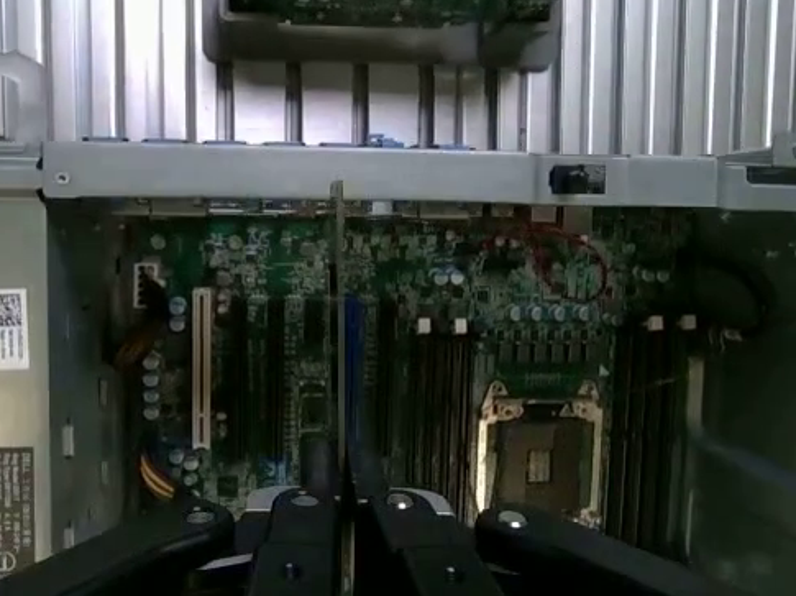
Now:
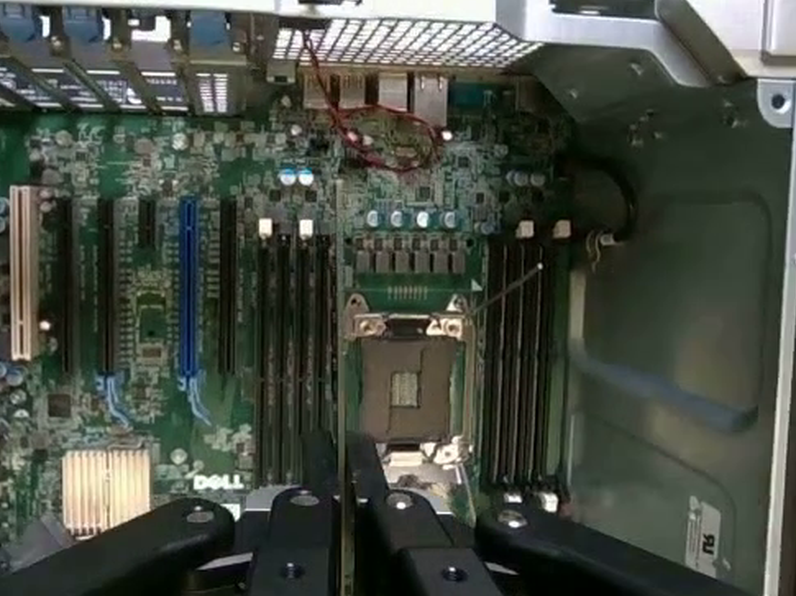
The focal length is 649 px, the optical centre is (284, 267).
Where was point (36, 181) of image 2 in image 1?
[211, 283]
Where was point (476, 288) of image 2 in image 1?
[604, 373]
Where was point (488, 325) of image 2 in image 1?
[614, 407]
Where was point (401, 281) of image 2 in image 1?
[537, 369]
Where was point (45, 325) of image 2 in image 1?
[222, 416]
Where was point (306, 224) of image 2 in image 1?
[461, 322]
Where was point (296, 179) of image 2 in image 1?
[448, 279]
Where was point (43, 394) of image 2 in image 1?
[213, 477]
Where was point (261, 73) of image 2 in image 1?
hidden
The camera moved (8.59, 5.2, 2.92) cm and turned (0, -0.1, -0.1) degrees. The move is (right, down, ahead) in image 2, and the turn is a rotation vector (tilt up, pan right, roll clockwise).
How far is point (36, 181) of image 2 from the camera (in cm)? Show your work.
Same point in image 1: (211, 283)
Lens distortion: small
Without the rotation = (211, 283) rotated by (0, 0.1, 0.1) degrees = (212, 283)
Shift in x = 212 - 36 = 176 px
Pixels from centre = 212 - 284 = -72 px
Depth = (focal length · move right - pixels from centre · move ahead) / shift = (649 · 8.59 - (-72) · 2.92) / 176 = (5574.91 - (-210.24)) / 176 = 5785.15 / 176 = 32.9 cm
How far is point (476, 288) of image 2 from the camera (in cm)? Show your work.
Same point in image 1: (604, 373)
Lens distortion: small
Without the rotation = (604, 373) rotated by (0, 0.1, 0.1) degrees = (605, 374)
Shift in x = 605 - 476 = 129 px
Pixels from centre = 605 - 284 = 321 px
Depth = (focal length · move right - pixels from centre · move ahead) / shift = (649 · 8.59 - 321 · 2.92) / 129 = (5574.91 - 937.32) / 129 = 4637.59 / 129 = 36.0 cm
